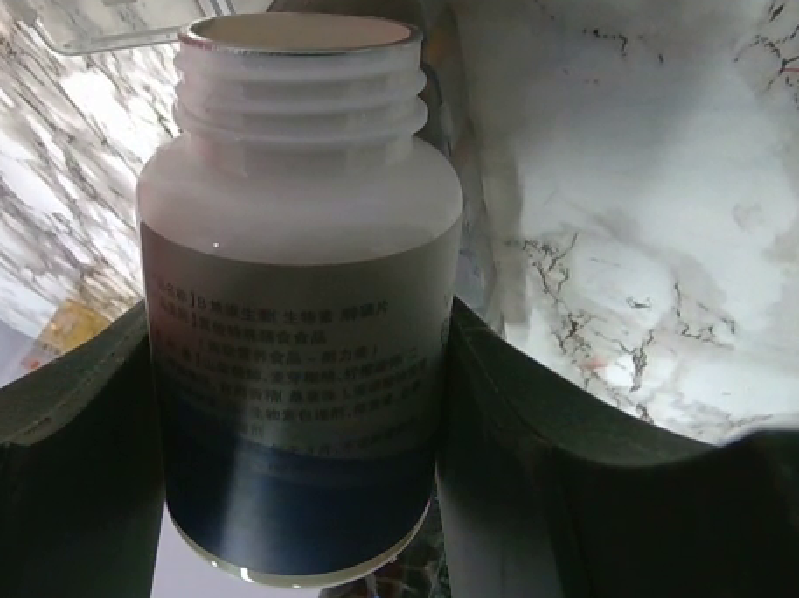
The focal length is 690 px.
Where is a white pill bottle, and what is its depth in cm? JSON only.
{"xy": [299, 215], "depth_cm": 8.7}
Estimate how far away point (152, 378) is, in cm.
10.6
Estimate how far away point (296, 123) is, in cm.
8.6
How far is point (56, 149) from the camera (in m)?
0.277
